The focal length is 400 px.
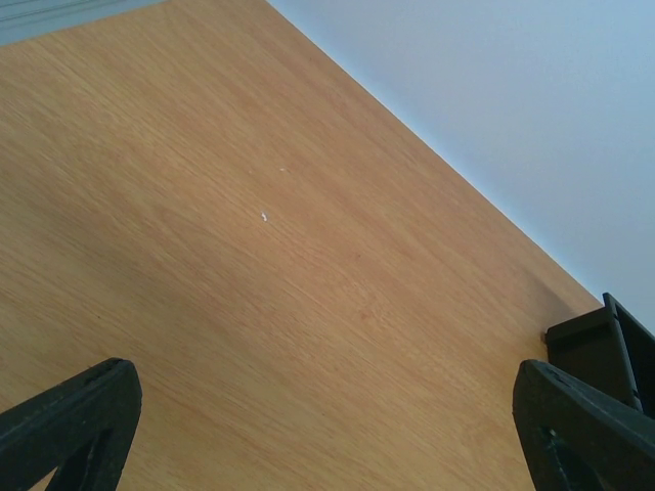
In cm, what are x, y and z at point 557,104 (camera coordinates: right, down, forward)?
(29.1, -17.2, 49.6)

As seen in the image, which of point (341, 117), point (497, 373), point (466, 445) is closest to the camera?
point (466, 445)

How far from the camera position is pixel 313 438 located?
0.787 ft

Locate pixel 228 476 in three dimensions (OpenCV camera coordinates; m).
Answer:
(-0.049, 0.120, 0.204)

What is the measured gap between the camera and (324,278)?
1.028 feet

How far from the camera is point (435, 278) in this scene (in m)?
0.398

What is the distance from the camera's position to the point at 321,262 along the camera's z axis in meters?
0.321

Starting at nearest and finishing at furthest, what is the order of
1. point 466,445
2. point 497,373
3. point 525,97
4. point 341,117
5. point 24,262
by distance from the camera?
point 24,262
point 466,445
point 497,373
point 341,117
point 525,97

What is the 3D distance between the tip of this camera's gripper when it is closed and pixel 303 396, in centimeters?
16.8

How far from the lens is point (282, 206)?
0.330m

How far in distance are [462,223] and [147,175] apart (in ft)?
1.194

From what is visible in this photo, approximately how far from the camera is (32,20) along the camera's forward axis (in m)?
0.292

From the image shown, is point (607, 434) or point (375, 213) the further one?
point (375, 213)

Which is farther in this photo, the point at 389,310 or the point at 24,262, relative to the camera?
the point at 389,310

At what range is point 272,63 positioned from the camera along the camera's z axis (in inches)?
17.19

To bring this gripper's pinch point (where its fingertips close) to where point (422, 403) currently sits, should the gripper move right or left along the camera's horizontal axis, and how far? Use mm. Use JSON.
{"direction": "right", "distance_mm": 74}

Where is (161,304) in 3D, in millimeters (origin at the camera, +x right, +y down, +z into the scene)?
(-94, 36, 230)

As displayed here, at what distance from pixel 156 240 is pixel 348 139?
0.260m

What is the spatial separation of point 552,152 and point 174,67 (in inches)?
18.75

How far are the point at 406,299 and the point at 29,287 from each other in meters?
0.273

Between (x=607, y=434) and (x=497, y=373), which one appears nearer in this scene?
(x=607, y=434)

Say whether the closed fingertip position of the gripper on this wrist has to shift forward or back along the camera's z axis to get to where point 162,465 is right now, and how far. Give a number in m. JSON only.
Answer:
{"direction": "forward", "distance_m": 0.095}

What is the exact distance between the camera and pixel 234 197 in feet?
0.999

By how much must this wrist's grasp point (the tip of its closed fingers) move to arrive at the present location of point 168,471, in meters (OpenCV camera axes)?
(-0.075, 0.076, 0.095)

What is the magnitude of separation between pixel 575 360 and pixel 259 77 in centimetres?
44.0

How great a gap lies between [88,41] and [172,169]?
126 millimetres

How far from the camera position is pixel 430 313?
365 mm
